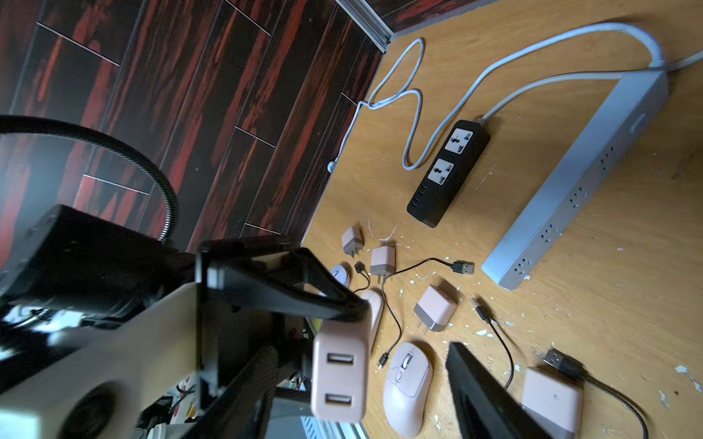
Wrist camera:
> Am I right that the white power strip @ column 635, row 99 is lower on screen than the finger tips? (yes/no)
No.
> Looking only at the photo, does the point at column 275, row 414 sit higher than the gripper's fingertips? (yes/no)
No.
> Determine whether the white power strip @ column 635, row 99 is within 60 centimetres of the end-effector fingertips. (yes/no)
Yes.
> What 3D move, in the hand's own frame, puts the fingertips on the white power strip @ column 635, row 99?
24.9 centimetres right; 7.8 centimetres up; 18.0 centimetres forward.
